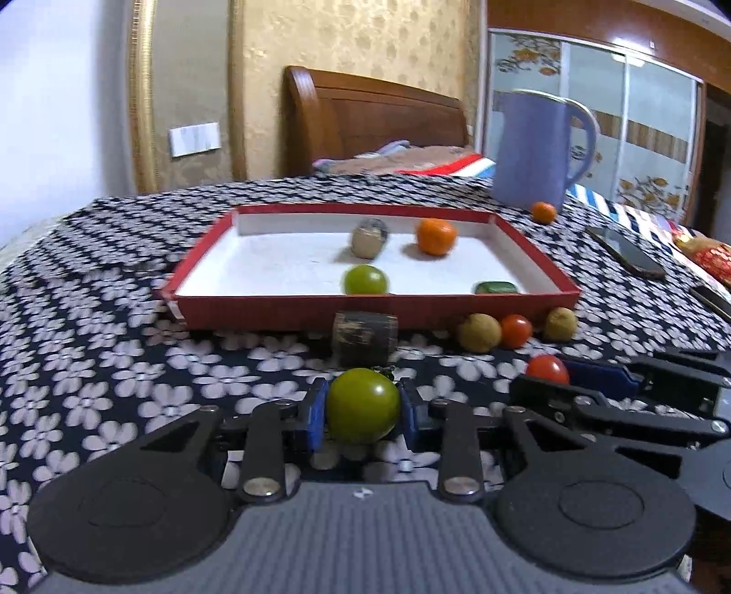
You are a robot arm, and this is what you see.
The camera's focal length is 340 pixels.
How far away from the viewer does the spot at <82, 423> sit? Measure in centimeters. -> 14.2 centimeters
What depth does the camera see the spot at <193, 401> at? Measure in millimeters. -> 171 millimeters
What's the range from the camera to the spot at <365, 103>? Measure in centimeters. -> 144.0 centimeters
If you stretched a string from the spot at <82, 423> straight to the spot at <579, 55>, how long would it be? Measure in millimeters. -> 4089 millimeters
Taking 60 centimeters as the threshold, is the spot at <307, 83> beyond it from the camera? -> yes
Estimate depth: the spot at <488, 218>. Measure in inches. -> 15.6 inches
